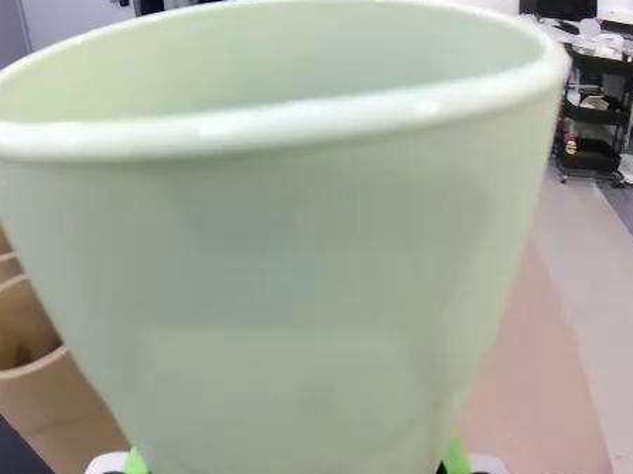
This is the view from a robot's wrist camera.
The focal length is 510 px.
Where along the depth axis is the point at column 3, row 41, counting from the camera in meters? 3.9
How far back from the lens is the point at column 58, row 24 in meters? 3.5
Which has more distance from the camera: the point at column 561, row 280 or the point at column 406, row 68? point at column 561, row 280
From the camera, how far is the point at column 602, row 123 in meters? 2.3
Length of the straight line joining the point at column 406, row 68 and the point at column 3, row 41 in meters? 5.2
